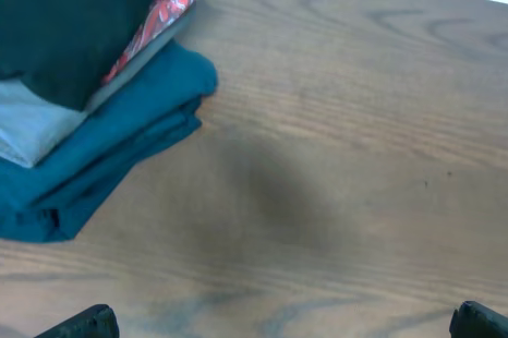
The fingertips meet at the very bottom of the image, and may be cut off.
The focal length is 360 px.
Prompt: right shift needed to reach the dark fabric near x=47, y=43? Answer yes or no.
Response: No

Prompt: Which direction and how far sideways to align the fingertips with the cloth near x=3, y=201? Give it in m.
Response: 0.251 meters to the left, more or less.

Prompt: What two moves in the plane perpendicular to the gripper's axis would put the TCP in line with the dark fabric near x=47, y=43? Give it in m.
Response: Move the gripper 0.168 meters to the left and 0.061 meters up.

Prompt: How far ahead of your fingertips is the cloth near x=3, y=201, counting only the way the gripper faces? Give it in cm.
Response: About 20.7 centimeters, forward only.

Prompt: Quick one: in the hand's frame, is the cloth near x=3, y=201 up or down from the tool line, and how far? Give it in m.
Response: For the arm to point straight at the cloth near x=3, y=201, its up/down shift in the gripper frame is 0.069 meters down.

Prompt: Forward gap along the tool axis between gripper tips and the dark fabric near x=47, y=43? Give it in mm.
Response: 199 millimeters ahead.

